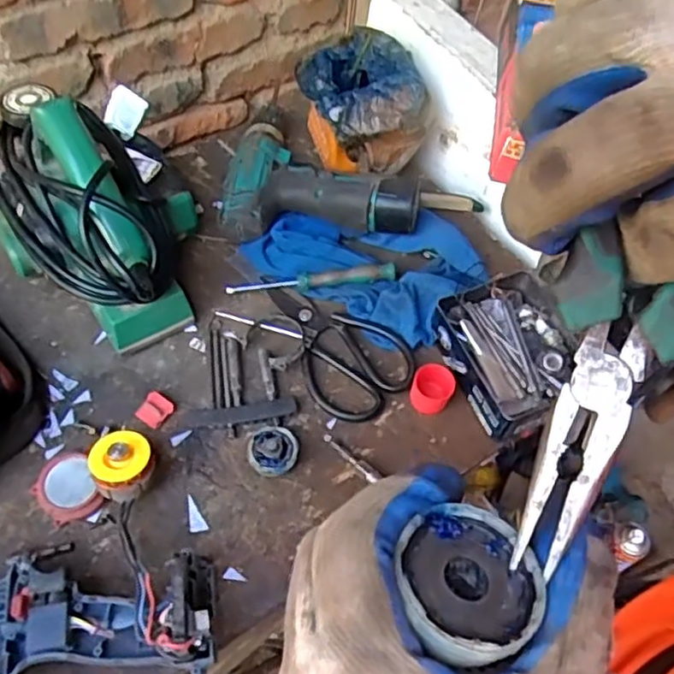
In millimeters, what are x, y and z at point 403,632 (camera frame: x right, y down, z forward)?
(16, 73, 164)

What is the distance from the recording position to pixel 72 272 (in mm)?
539

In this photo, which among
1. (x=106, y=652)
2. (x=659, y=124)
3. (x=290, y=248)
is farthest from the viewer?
(x=290, y=248)

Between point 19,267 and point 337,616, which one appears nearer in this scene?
point 337,616

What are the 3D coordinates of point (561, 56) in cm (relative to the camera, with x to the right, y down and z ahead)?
(5.7, -7.1, 16.7)

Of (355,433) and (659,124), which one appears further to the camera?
(355,433)

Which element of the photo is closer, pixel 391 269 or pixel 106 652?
pixel 106 652

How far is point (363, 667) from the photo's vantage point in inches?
6.20

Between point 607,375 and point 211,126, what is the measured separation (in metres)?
0.847

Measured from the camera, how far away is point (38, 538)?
1.638 feet

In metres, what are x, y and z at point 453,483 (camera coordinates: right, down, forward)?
(0.037, 0.047, 0.210)

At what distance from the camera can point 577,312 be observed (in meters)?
0.182

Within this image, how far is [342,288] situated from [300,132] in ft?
0.728

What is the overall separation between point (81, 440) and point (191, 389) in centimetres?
9.9

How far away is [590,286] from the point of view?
0.592ft

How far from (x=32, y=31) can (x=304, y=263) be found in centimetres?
36.1

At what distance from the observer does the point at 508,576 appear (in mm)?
189

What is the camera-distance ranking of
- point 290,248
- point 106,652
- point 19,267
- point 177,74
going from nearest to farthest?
point 106,652
point 19,267
point 290,248
point 177,74

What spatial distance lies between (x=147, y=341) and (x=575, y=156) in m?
0.495

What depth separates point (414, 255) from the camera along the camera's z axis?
68.9cm

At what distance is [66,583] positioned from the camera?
0.450m

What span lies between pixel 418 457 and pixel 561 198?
436 mm

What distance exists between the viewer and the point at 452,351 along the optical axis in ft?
1.976
